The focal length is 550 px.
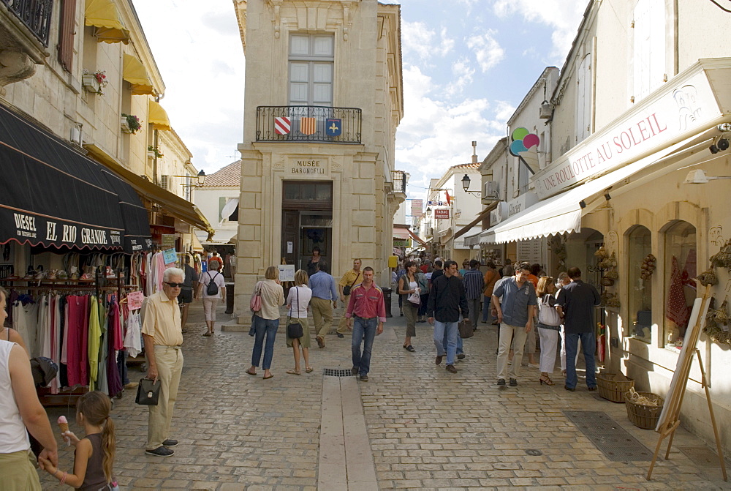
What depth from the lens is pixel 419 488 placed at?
452cm

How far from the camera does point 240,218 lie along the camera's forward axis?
14031 mm

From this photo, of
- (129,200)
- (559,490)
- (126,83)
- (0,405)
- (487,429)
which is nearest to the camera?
(0,405)

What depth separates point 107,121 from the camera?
1176cm

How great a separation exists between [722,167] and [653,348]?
102 inches

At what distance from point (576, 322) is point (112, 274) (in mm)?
6304

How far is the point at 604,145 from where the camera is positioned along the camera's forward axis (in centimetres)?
853

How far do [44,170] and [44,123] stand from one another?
2930mm

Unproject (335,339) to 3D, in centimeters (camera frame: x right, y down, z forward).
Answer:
(-64, 204, 1203)

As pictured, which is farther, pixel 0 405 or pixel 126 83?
pixel 126 83

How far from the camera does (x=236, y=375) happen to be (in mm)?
8344

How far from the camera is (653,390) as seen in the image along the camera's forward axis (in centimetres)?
685

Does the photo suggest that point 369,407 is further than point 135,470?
Yes

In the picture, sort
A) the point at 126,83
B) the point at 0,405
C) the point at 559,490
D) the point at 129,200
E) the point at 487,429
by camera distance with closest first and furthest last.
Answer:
the point at 0,405, the point at 559,490, the point at 487,429, the point at 129,200, the point at 126,83

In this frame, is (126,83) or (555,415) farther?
(126,83)

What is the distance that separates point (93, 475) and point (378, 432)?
3183 mm

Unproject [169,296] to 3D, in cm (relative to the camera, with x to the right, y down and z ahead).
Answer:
(-184, 48, 519)

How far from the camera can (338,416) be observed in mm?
6395

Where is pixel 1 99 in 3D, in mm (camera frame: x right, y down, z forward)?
(-4173, -1669, 6340)

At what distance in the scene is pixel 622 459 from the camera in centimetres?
512

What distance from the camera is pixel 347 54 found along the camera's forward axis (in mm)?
14312

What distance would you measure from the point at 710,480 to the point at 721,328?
4.87ft

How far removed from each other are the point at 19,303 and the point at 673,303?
7.40 m
